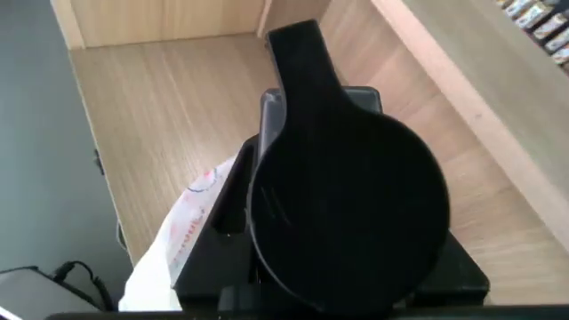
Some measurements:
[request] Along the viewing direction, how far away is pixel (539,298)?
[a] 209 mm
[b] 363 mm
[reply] b
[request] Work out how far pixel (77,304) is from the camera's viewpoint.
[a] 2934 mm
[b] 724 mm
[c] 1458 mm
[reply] b
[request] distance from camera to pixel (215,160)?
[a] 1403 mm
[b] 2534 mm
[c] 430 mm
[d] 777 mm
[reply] c
